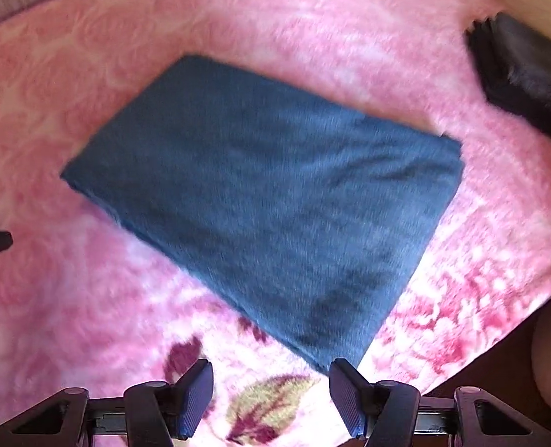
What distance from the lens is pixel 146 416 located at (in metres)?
0.072

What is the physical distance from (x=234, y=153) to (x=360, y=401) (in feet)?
0.871

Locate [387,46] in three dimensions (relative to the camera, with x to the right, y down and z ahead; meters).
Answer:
(0.173, -0.278, 0.513)

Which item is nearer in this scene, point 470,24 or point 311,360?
point 311,360

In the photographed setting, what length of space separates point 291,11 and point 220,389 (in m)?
0.545

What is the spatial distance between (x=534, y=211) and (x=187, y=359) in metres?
0.418

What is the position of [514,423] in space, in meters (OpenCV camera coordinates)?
(0.056, 0.043, 0.063)

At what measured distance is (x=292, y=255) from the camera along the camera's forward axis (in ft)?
0.931

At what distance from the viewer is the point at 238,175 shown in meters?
0.313

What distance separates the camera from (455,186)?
318 millimetres

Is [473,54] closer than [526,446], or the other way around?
[526,446]

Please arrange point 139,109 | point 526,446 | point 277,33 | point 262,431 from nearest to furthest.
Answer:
point 526,446 < point 262,431 < point 139,109 < point 277,33

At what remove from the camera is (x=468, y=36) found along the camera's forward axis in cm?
57.1

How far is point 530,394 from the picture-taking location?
2.513 ft

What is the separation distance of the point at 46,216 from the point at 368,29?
20.69 inches

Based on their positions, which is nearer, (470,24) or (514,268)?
(514,268)

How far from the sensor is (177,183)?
1.011ft

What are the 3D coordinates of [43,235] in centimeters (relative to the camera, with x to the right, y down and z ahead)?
(-21.9, 0.5, 30.5)

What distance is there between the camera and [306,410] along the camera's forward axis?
0.865 ft

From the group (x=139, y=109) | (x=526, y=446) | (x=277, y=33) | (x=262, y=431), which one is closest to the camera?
(x=526, y=446)

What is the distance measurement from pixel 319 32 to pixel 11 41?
518 mm

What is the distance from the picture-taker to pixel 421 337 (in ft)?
0.948

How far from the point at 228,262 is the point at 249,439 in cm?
13.9
